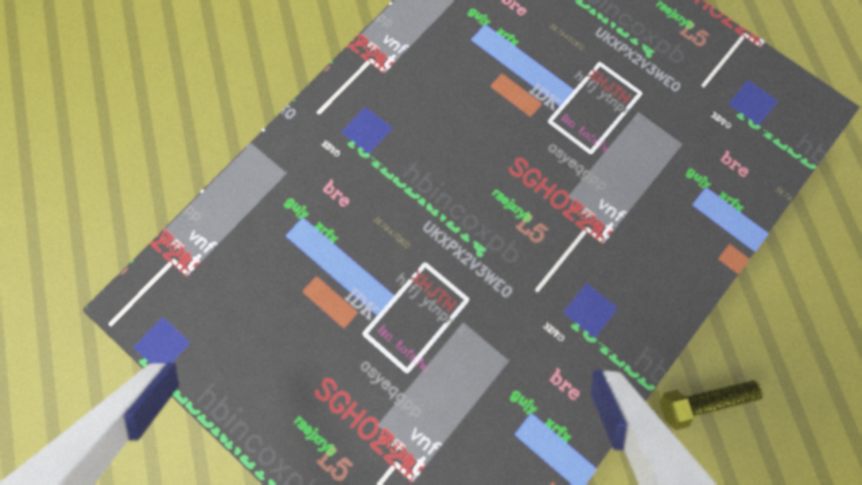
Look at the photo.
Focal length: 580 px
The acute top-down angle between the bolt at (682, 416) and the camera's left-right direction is 13 deg.
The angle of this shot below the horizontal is 76 deg.
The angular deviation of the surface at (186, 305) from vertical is 90 deg.
